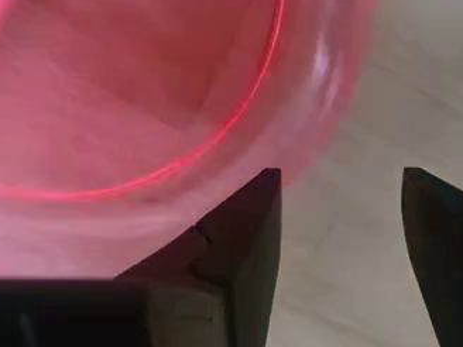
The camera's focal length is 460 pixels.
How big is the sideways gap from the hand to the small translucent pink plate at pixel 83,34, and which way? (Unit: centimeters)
6.3 centimeters to the left.
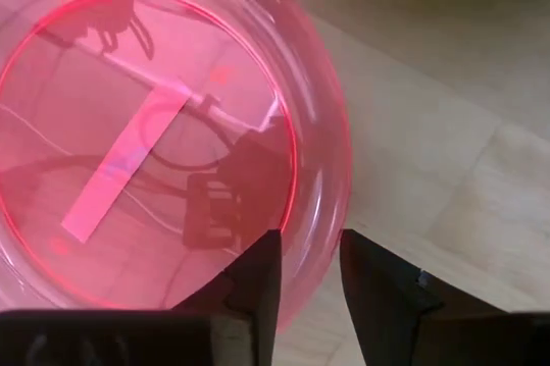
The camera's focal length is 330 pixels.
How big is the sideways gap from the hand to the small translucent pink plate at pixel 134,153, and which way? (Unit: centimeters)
6.2 centimeters to the left.
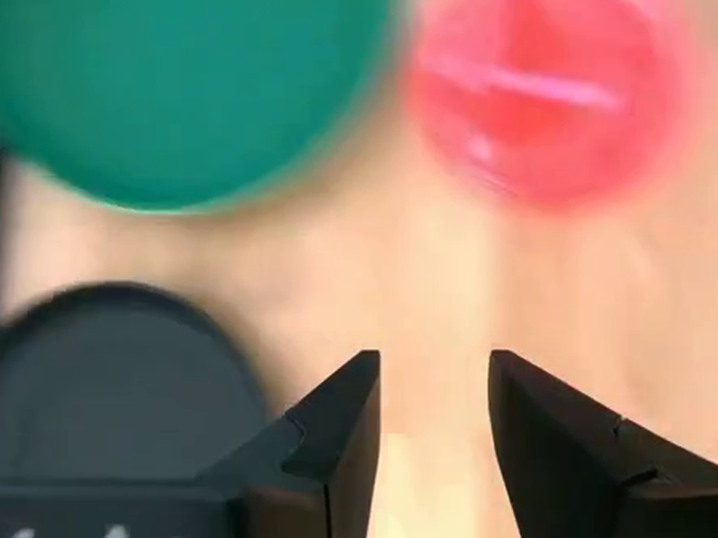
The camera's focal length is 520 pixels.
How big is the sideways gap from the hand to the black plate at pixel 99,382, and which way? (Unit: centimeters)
18.6 centimeters to the left.
